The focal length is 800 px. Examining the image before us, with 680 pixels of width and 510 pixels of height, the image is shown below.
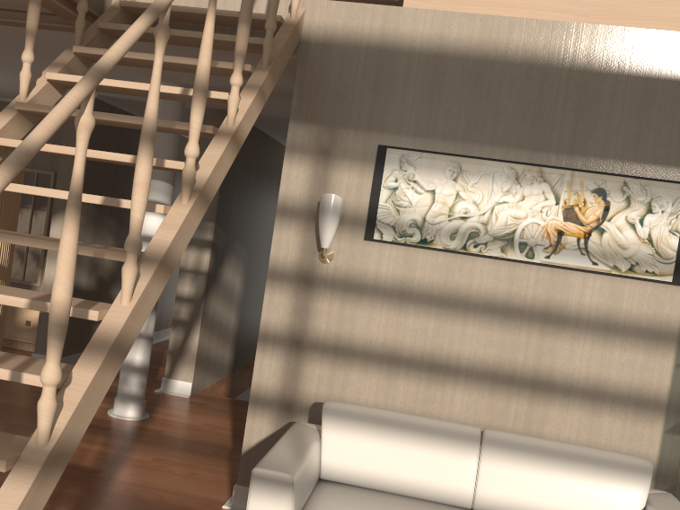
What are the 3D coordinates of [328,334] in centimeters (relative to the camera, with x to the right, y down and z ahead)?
(-6, 41, 413)

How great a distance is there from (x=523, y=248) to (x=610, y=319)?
1.76 ft

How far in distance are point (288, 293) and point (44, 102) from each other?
1.52 meters

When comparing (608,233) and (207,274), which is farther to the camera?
(207,274)

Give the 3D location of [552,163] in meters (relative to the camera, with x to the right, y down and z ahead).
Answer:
(1.04, -0.45, 3.98)

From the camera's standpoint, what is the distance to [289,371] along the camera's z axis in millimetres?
4154

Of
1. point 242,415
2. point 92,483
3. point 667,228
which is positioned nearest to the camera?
point 667,228

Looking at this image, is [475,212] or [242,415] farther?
[242,415]

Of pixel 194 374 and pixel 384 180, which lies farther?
pixel 194 374

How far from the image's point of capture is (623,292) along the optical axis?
394 centimetres

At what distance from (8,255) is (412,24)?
2292mm

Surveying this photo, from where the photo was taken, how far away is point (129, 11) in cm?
414

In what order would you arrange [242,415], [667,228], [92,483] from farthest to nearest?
[242,415], [92,483], [667,228]

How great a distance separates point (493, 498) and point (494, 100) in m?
1.90

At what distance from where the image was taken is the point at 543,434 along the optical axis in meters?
3.99

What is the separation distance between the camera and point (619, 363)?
3941 millimetres

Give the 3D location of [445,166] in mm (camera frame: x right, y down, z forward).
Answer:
(529, -443, 4031)

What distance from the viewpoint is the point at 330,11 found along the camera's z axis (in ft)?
13.5

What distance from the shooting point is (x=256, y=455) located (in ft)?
13.7

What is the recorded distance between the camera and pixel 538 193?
3.97m

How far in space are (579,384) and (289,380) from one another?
1.45 meters

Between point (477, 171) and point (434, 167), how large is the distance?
0.21m

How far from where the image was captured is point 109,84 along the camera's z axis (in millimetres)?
3400
